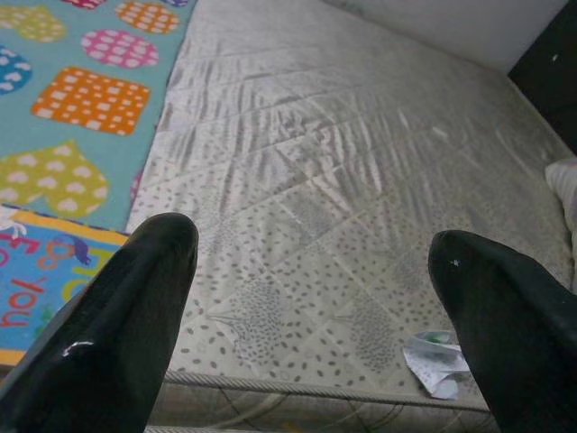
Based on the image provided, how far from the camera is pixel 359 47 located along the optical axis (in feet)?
3.680

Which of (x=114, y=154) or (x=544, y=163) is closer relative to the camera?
(x=114, y=154)

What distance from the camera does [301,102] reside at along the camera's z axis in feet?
2.559

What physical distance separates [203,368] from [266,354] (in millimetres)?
70

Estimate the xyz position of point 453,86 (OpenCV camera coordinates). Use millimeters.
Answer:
(542, -438, 1218)

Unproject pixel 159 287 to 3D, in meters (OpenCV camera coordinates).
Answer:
(-0.027, 0.014, 0.074)

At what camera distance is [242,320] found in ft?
1.372

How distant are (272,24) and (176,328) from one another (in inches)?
41.62

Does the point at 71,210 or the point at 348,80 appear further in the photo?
the point at 348,80

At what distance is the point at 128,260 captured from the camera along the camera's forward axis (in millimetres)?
72

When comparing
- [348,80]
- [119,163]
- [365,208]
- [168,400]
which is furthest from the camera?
[348,80]

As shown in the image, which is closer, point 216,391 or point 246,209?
point 216,391

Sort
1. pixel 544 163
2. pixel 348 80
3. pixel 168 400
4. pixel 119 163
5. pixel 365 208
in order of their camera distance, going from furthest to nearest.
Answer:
pixel 544 163 > pixel 348 80 > pixel 365 208 > pixel 119 163 > pixel 168 400

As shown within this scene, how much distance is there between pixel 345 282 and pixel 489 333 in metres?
0.437

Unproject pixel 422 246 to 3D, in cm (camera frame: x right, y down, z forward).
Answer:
(21.9, 4.9, 61.4)

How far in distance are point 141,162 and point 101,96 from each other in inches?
6.00

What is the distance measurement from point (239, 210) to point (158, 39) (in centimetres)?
45.0

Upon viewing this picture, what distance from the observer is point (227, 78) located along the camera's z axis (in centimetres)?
73.4

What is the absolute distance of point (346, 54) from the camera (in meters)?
1.045

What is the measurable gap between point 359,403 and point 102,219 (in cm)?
36.5

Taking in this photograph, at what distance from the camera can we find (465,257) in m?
0.086

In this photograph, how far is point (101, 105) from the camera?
0.555m

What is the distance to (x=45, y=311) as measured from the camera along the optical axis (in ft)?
1.116
